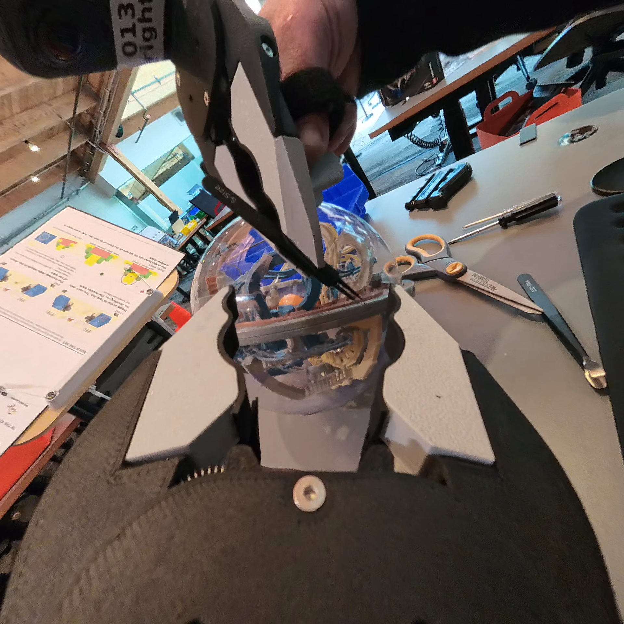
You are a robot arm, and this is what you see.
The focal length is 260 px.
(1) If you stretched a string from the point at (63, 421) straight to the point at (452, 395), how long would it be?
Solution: 1.890 m
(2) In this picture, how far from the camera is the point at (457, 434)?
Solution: 0.063 m
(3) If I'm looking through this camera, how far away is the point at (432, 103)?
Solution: 1.234 m
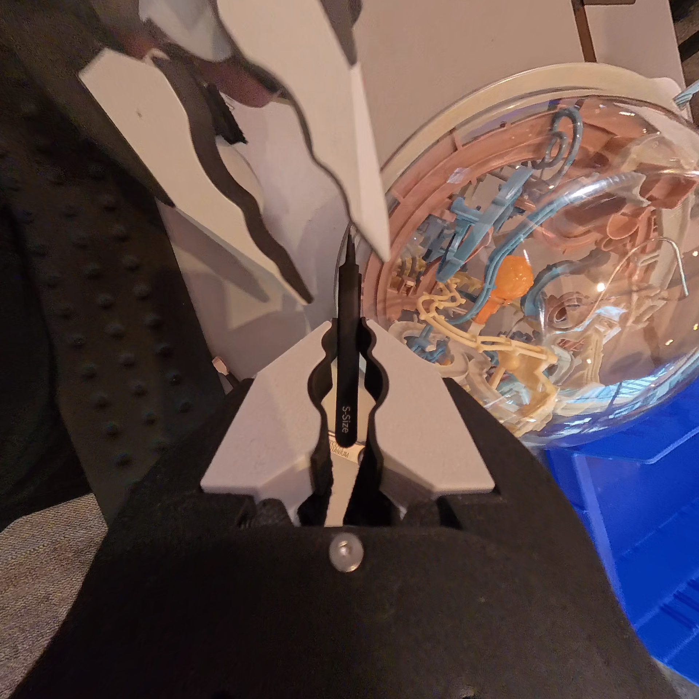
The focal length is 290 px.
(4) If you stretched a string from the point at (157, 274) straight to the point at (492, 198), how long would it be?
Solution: 0.220 m
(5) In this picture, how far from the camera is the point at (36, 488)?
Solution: 0.207 m
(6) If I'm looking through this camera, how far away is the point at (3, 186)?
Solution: 0.188 m
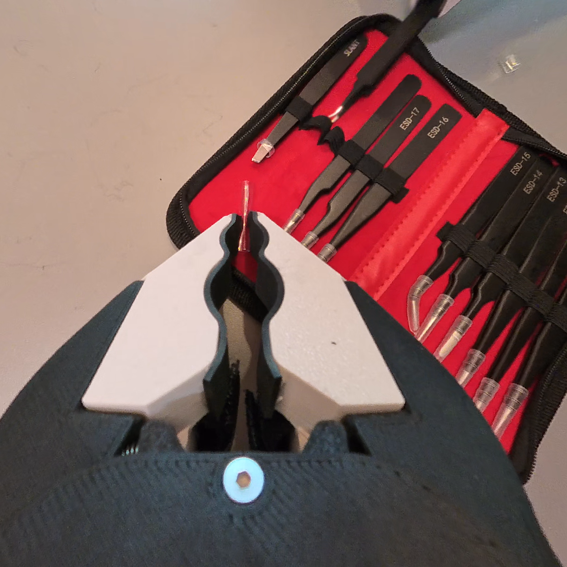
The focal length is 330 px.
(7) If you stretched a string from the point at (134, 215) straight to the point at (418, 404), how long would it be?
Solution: 0.135 m
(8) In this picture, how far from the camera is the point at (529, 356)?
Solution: 0.160 m
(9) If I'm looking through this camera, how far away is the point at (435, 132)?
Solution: 0.171 m
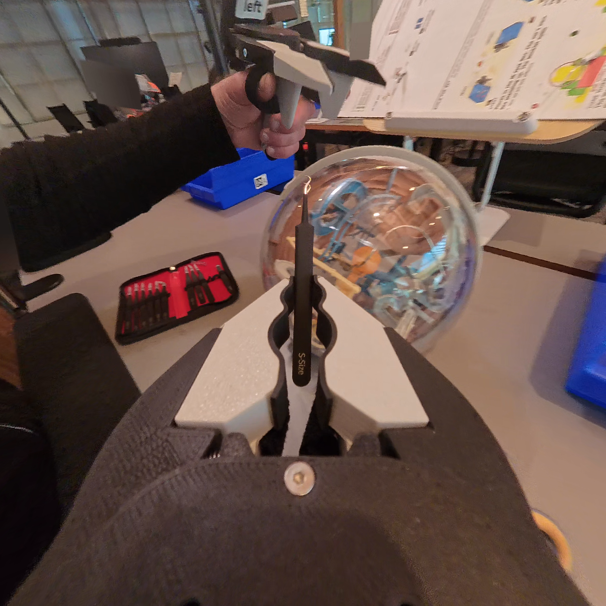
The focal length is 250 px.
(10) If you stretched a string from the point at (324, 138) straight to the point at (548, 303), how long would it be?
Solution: 2.154 m
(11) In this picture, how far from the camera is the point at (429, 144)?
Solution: 3.003 m
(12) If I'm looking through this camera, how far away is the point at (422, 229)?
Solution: 0.179 m
